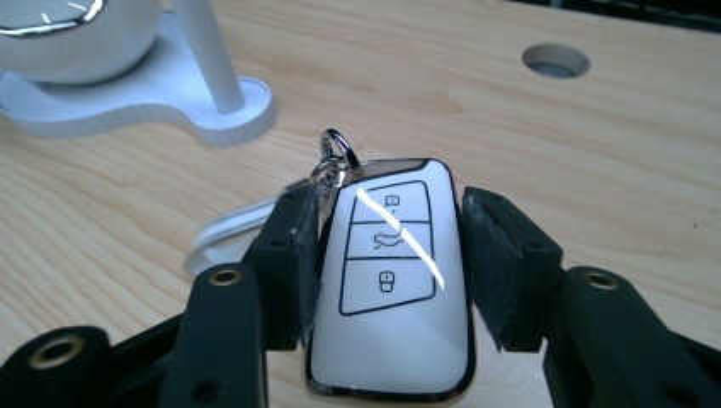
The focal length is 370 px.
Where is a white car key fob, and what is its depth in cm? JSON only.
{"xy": [391, 349], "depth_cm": 8.2}
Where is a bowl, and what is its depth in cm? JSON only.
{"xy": [75, 41], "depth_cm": 23.5}
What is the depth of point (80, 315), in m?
0.180
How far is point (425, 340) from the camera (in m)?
0.083
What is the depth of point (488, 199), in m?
0.095
